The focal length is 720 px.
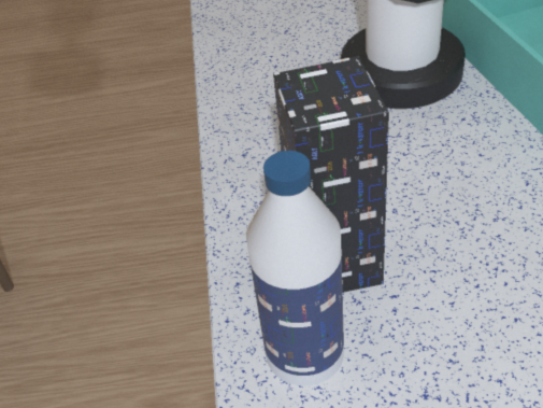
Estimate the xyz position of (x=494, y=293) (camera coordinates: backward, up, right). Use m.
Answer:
(-0.637, -0.077, 0.192)

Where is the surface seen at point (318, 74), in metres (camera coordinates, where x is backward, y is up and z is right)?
(-0.556, 0.100, 0.036)

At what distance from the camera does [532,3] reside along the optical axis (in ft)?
3.090

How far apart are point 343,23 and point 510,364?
1.782ft

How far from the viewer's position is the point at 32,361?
1586mm

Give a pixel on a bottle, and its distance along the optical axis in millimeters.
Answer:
(297, 275), 488 millimeters

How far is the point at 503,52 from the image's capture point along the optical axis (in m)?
0.802

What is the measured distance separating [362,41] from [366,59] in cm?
3.9

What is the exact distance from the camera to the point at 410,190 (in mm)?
736

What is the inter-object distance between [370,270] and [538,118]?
0.281 metres

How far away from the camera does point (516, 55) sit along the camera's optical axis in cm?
78.0

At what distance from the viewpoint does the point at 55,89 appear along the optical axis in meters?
2.350

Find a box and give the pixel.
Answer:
(342, 155)

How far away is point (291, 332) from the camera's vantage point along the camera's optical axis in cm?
53.5

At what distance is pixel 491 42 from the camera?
81.9cm
